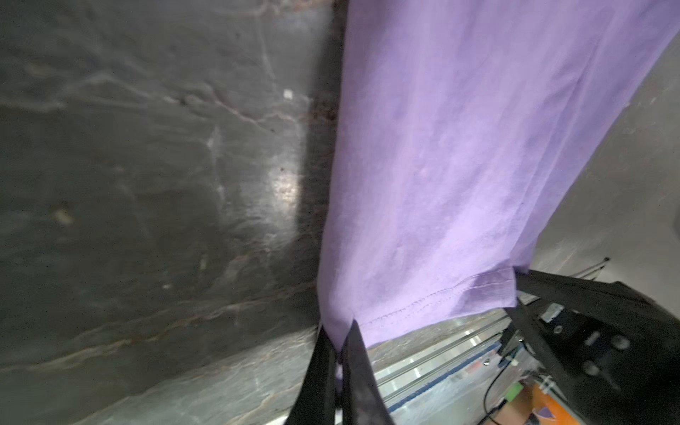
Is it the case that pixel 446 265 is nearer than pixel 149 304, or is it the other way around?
pixel 149 304

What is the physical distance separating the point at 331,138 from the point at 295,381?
0.359 ft

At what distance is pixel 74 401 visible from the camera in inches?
2.55

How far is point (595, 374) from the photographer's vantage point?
0.444 feet

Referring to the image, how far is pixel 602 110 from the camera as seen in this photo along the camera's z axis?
110 millimetres

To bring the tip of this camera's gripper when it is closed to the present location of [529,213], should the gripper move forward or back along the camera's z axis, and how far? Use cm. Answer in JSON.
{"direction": "forward", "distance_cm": 3.5}

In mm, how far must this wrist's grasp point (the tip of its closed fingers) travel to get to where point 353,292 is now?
20

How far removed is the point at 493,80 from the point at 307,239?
73mm

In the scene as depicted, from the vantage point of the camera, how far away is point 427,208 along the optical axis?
0.085 meters

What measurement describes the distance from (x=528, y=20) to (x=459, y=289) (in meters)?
0.118

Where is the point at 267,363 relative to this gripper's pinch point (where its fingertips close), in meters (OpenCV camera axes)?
(-0.029, 0.011, 0.004)

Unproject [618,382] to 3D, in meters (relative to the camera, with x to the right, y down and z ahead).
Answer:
(0.152, 0.091, 0.130)

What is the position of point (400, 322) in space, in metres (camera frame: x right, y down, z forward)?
(0.031, 0.057, 0.121)

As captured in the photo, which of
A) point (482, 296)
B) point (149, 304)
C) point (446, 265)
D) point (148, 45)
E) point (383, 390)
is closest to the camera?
point (148, 45)

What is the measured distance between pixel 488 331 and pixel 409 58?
0.926ft

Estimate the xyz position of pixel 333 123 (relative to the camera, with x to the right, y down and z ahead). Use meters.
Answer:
(-0.002, -0.021, 0.066)

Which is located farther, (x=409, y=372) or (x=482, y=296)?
(x=409, y=372)

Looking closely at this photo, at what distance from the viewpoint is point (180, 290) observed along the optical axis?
66 mm

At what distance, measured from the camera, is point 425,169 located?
0.076m

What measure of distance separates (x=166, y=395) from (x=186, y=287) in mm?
43

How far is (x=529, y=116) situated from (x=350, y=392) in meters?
0.104

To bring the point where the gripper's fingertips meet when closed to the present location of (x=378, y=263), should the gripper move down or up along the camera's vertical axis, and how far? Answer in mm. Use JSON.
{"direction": "up", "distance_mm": 29}

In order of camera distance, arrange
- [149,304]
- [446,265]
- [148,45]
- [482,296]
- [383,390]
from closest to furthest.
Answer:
[148,45]
[149,304]
[446,265]
[482,296]
[383,390]

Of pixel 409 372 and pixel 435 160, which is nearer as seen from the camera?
pixel 435 160

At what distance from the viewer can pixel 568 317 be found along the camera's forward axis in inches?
5.88

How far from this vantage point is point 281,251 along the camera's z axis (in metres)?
0.077

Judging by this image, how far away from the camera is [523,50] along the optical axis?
7.0cm
